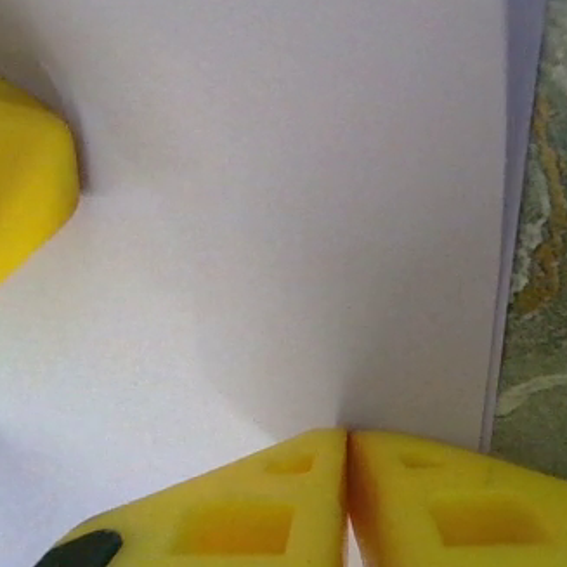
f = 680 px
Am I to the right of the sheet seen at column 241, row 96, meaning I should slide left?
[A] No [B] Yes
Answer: [B]
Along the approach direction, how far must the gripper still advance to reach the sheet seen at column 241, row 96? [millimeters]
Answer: 9mm
